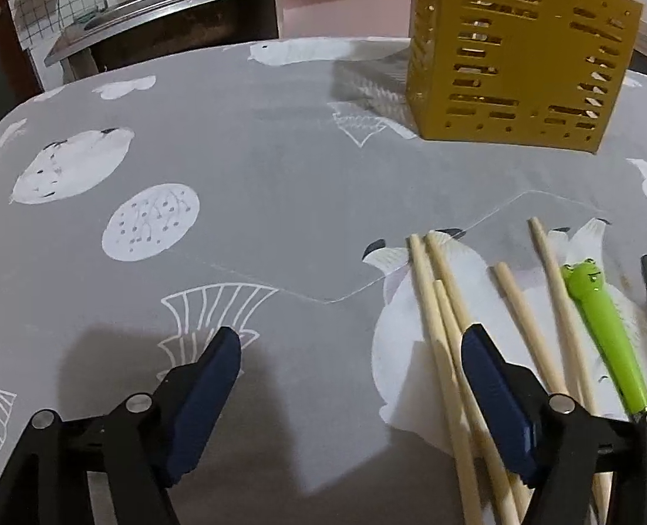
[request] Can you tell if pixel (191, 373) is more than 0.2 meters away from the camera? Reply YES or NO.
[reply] NO
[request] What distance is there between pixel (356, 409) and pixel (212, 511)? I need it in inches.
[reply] roughly 2.6 inches
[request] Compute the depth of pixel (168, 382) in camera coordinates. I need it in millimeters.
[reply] About 80 millimeters.
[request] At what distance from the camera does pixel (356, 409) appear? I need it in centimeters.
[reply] About 12.4 centimeters.
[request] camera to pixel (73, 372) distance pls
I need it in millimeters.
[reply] Depth: 132 millimeters.
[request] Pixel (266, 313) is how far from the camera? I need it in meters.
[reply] I'd say 0.150 meters.
